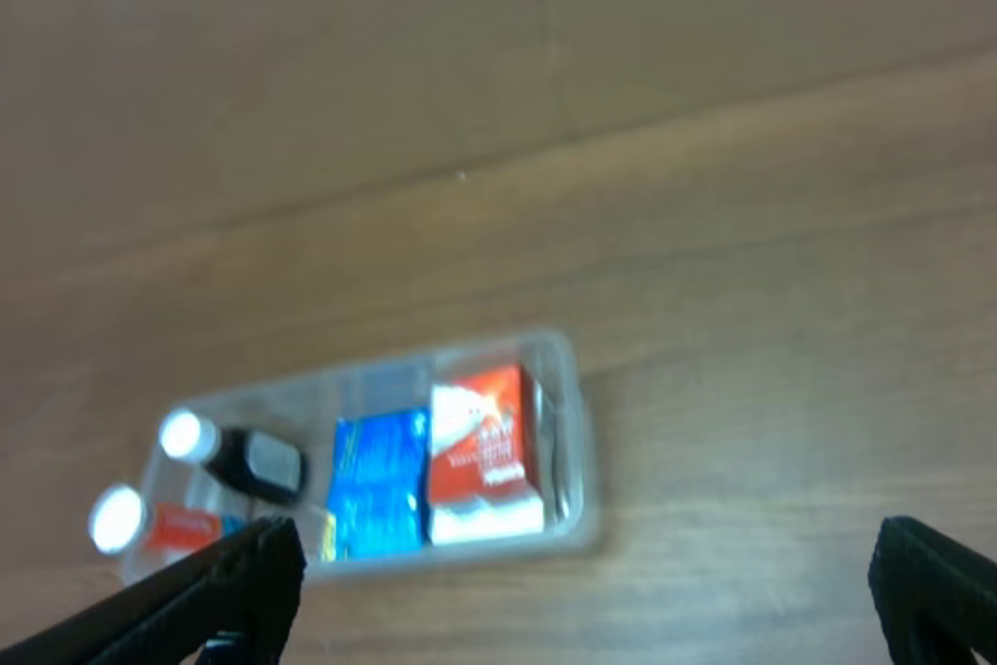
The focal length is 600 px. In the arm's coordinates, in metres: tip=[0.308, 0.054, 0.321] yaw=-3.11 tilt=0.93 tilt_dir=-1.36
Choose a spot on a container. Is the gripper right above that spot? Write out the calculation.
Container: pixel (294, 407)
Going straight down, the gripper lands at: (702, 620)
Gap right in the picture ≈ -0.295 m
Gap up in the picture ≈ 0.147 m
Picture right, in the arm's axes = (cos(yaw), sin(yaw)) = (cos(-3.11), sin(-3.11)) = (-1.000, -0.032)
Picture up, in the arm's axes = (-sin(yaw), cos(yaw)) = (0.032, -1.000)
Move = gap right · picture right + gap up · picture up = -0.295 · (-1.000, -0.032) + 0.147 · (0.032, -1.000) = (0.300, -0.138) m
New position = tip + move = (0.308, 0.054) + (0.300, -0.138) = (0.608, -0.084) m
Length of the move = √(0.300² + (-0.138)²) = 0.330 m
Lined up (within 0.02 m)? 0.330 ≥ 0.02, so no
